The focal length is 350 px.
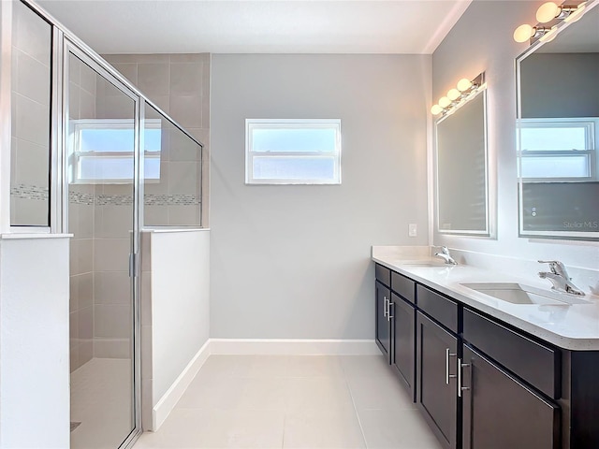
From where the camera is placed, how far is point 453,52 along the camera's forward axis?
271 cm

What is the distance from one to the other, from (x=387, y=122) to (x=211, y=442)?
9.07 ft

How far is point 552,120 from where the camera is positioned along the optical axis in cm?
160

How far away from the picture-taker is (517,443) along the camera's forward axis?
41.8 inches

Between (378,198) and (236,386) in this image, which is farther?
(378,198)

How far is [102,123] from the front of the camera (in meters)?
1.80

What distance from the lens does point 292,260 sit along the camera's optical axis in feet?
10.3

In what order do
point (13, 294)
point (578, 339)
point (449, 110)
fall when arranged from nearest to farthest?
point (578, 339), point (13, 294), point (449, 110)

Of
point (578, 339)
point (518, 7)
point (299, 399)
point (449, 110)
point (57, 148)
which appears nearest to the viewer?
point (578, 339)

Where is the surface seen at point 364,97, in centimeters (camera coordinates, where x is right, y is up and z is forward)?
(59, 115, 314)

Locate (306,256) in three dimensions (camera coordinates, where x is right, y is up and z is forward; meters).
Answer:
(0.06, -0.29, 3.13)

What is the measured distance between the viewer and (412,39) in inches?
114

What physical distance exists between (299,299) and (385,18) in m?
2.37

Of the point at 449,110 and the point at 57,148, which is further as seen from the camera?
the point at 449,110

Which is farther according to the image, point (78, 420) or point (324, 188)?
point (324, 188)

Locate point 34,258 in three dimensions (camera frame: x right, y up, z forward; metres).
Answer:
(-0.84, -0.11, 1.09)

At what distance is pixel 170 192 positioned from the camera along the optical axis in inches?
100.0

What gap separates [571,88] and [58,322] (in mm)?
2241

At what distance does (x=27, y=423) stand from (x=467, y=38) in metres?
3.13

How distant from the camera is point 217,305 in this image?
313 cm

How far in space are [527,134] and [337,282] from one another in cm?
186

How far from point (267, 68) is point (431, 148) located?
5.40 feet

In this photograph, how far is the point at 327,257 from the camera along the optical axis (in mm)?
3125
